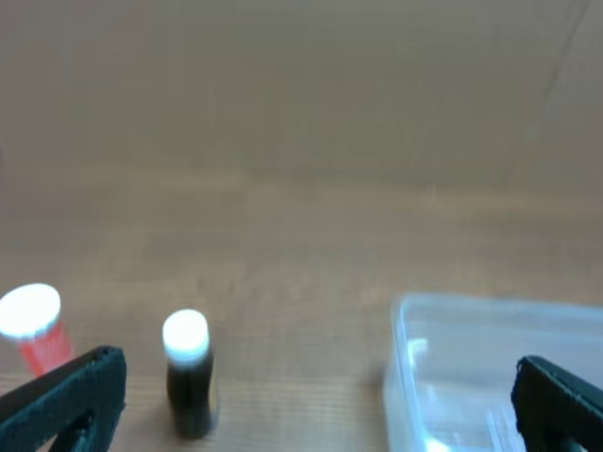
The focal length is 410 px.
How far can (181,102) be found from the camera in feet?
1.943

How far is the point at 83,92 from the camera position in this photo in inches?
22.94

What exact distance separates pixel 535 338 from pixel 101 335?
1.335 ft

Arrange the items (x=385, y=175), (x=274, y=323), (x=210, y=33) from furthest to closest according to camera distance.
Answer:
(x=385, y=175) → (x=210, y=33) → (x=274, y=323)

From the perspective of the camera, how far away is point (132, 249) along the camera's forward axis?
0.503m

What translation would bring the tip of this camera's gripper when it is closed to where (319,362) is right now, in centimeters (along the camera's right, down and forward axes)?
(1.5, 9.8, 29.9)

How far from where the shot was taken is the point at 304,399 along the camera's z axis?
361mm

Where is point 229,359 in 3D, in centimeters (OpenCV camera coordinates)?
(-6.8, 12.7, 38.9)

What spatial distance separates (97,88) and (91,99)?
0.021 m

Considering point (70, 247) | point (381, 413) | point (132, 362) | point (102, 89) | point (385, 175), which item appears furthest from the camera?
point (385, 175)

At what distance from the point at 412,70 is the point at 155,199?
1.332 feet

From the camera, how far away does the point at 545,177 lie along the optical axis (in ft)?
2.197

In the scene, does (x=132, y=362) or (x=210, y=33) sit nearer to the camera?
(x=132, y=362)

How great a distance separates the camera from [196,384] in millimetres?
289

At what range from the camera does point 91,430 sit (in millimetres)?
85

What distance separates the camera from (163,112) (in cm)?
60.0

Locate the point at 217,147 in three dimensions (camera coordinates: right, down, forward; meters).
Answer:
(-0.128, -0.121, 0.637)

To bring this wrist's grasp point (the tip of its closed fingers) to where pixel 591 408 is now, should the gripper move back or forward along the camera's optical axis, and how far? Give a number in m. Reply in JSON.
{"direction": "back", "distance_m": 0.028}

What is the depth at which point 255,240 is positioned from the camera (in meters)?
0.533

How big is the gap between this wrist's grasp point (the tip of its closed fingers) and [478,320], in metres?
0.290

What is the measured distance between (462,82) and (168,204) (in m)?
0.452

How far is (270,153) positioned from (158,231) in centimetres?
21.2

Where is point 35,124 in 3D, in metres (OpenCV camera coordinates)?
(-0.392, -0.149, 0.614)

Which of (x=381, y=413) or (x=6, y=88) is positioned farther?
(x=6, y=88)

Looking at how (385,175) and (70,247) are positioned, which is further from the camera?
(385,175)

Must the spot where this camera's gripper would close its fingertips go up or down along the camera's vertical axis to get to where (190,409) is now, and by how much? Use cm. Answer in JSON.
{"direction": "down", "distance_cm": 10.1}

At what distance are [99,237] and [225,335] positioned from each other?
225 mm
